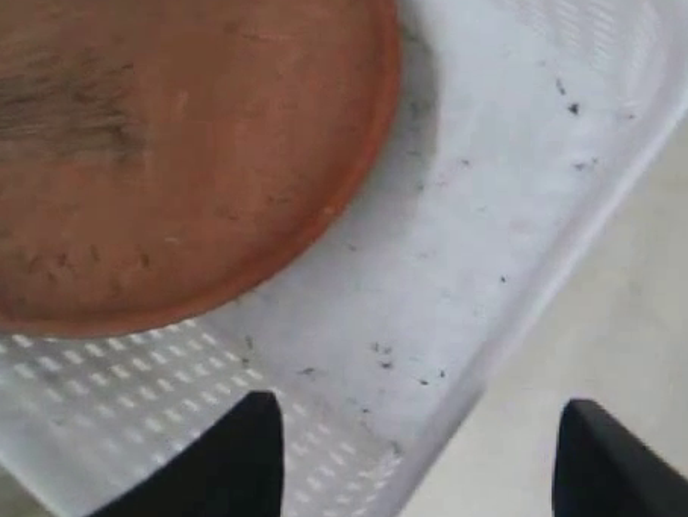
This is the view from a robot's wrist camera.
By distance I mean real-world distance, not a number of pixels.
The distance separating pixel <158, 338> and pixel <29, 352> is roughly 4.3 centimetres.
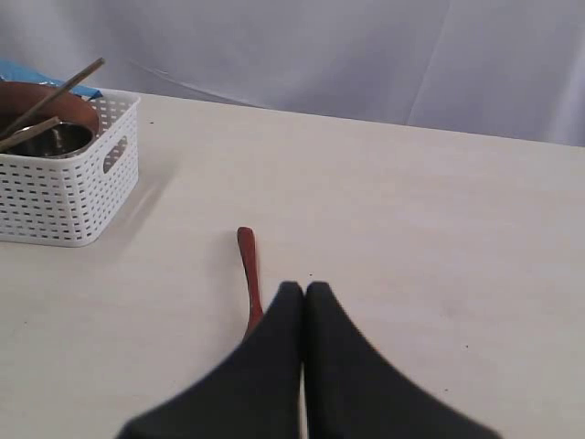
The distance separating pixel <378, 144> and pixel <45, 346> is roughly 45.6 centimetres.
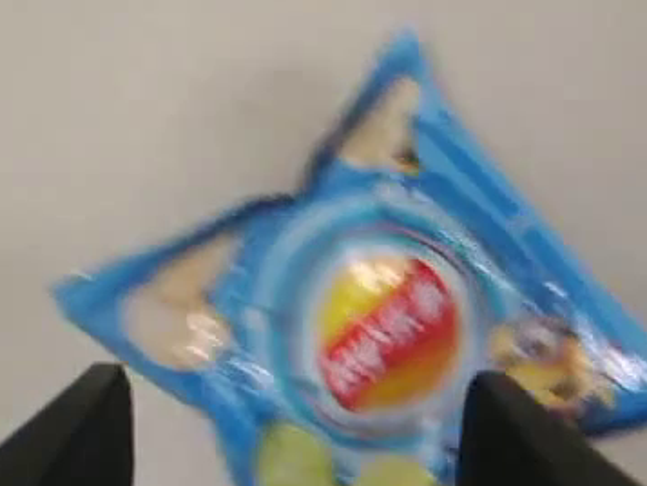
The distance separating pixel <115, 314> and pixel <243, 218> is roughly 4.3 centimetres.
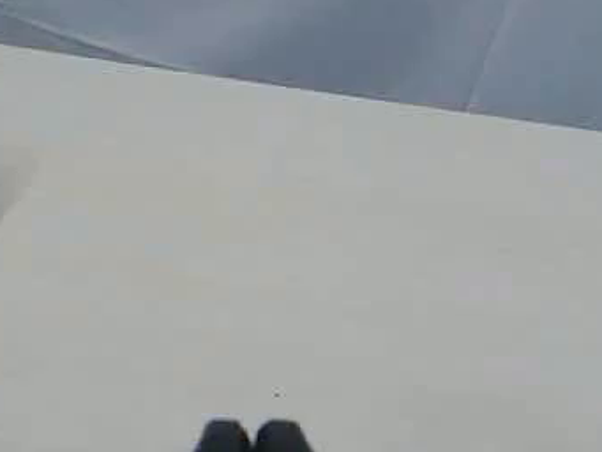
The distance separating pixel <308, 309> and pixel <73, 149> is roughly 20.9 centimetres.
